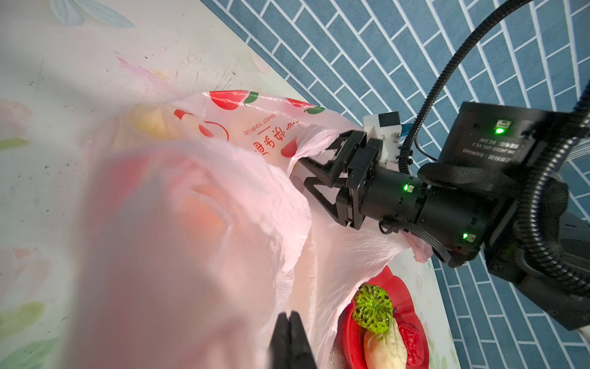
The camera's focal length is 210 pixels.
[INFO] plastic bag position in the image: (265, 128)
[INFO] range delta the point at (317, 36) minus the point at (508, 271): 33.5 centimeters.
[INFO] 3D dist the point at (91, 259) to the point at (99, 51): 24.7 centimeters.
